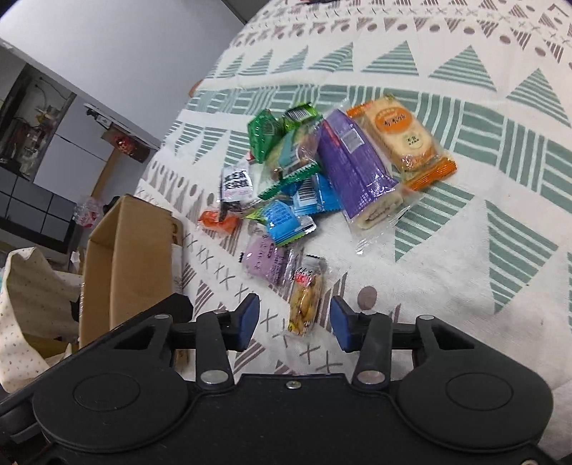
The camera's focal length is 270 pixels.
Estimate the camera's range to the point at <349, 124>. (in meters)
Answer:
Close to 0.210 m.
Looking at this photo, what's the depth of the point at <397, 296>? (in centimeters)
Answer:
Looks like 16.6 cm.
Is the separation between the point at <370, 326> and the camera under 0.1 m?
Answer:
Yep.
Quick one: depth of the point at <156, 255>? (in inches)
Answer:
That's 11.0 in.
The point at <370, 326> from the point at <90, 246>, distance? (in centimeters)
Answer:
I'd say 42.8 cm.
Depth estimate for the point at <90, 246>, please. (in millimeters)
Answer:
Close to 334 mm.
